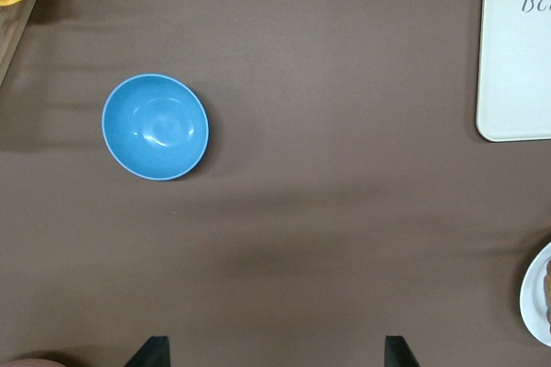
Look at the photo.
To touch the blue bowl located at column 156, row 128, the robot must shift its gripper 19.2 centimetres to the left, 14.0 centimetres up and 35.4 centimetres forward.
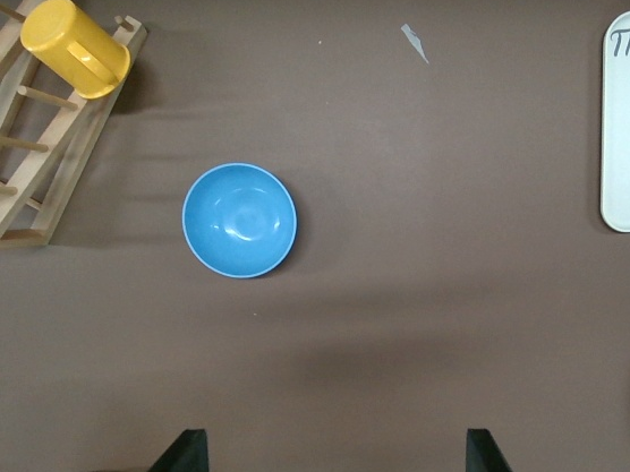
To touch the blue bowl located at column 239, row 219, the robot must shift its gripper 15.0 centimetres to the left, 9.6 centimetres up and 39.9 centimetres forward.
